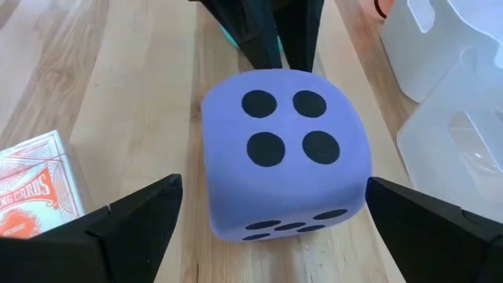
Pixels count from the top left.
- sideways offset of the purple die from fingertips: 0.5 centimeters right.
- forward end effector travel left to the orange-and-white playing-card box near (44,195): 3.3 centimeters.
- the orange-and-white playing-card box left-right relation to gripper: Left.
- the orange-and-white playing-card box height off gripper centerline, wrist view: 2.6 centimeters down.
- gripper line to the purple die, vertical (wrist cam): 1.3 centimeters up.
- the purple die depth along approach from the jaw tips: 0.9 centimeters.
